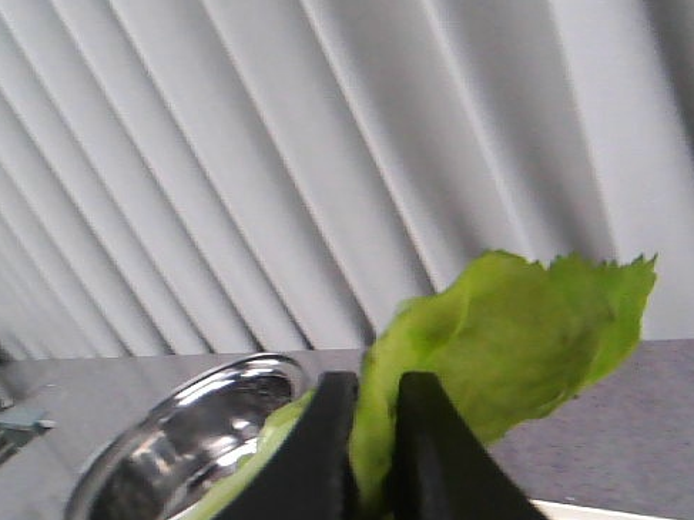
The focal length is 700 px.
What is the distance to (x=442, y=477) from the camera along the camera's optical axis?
0.084m

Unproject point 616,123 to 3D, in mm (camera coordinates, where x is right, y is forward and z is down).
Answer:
(220, 567, -112)

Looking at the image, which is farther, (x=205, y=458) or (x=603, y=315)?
(x=205, y=458)

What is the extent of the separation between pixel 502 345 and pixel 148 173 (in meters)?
0.991

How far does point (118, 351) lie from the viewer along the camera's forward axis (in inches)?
56.13

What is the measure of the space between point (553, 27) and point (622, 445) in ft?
1.136

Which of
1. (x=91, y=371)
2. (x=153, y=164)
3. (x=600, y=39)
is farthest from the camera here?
(x=91, y=371)

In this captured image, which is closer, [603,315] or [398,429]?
[398,429]

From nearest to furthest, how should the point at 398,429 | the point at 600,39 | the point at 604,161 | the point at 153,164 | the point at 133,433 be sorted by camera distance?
1. the point at 398,429
2. the point at 600,39
3. the point at 604,161
4. the point at 133,433
5. the point at 153,164

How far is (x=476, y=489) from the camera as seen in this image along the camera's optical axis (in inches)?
3.18

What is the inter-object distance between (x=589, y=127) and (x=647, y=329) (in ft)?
0.710

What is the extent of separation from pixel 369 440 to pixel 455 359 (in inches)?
0.91

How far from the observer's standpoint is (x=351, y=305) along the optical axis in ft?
3.073

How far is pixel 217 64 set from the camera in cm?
84.8

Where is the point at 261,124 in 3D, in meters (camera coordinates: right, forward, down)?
(-0.104, 0.864, -0.165)

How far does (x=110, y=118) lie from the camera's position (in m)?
1.023

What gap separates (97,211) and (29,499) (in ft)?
1.452

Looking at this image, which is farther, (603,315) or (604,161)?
(604,161)

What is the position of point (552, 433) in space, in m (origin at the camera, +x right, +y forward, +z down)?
(0.183, 0.627, 0.156)

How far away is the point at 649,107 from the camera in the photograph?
54.3 centimetres

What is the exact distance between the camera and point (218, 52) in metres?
0.838

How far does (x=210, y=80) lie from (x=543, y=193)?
1.413 feet

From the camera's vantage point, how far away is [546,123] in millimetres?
622
